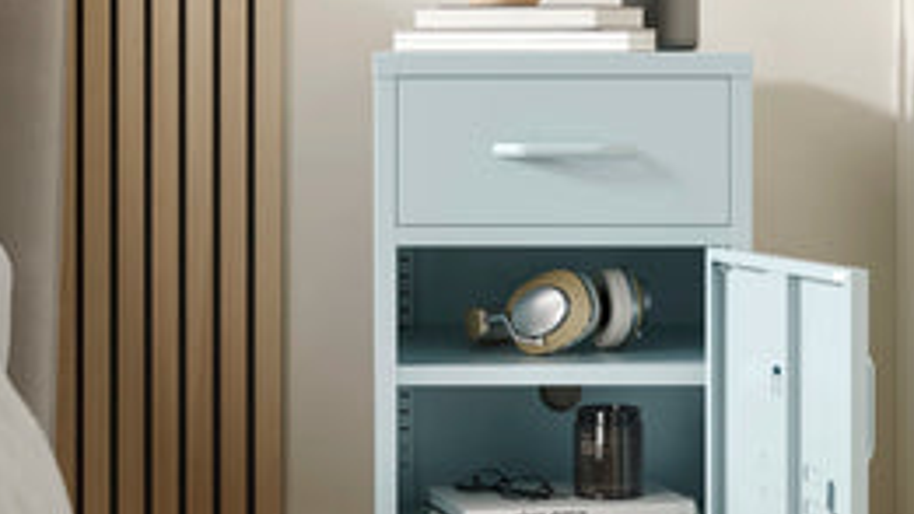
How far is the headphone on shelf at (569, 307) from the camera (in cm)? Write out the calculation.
Edges: (465, 321), (651, 302)
True size: about 21.8 cm
Apparent size = sqrt((651 - 465)^2 + (321 - 302)^2) = 187 px
Focal length: about 1920 px
Distance from the camera = focal length * true size / apparent size = 1920 * 21.8 / 187 = 223.8 cm
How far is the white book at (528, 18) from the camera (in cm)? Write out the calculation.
Edges: (413, 18), (642, 18)
True size: about 26.4 cm
Apparent size = 642 - 413 = 229 px
Distance from the camera = focal length * true size / apparent size = 1920 * 26.4 / 229 = 221.3 cm
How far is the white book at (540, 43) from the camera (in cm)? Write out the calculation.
Edges: (393, 41), (654, 41)
True size: about 29.9 cm
Apparent size = 654 - 393 = 261 px
Distance from the camera = focal length * true size / apparent size = 1920 * 29.9 / 261 = 220.0 cm
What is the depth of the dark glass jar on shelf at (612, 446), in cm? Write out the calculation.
Edges: (608, 403), (608, 501)
True size: about 11.8 cm
Apparent size = 501 - 403 = 98 px
Distance from the camera = focal length * true size / apparent size = 1920 * 11.8 / 98 = 231.2 cm
